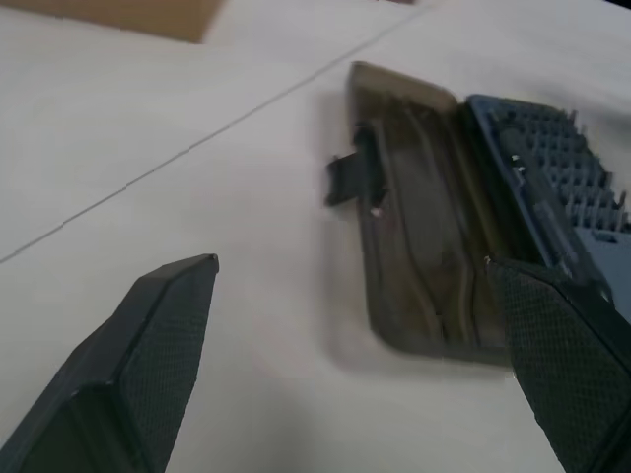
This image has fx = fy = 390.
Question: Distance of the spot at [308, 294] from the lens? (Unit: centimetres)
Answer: 17.8cm, roughly.

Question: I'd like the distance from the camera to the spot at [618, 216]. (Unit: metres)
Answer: Somewhere near 0.220m.

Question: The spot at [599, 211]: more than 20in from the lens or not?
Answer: no

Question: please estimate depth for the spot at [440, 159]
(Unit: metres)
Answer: About 0.237m from the camera.

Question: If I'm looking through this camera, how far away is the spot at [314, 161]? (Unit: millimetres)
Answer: Depth: 237mm.

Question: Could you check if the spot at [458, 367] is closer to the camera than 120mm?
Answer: no

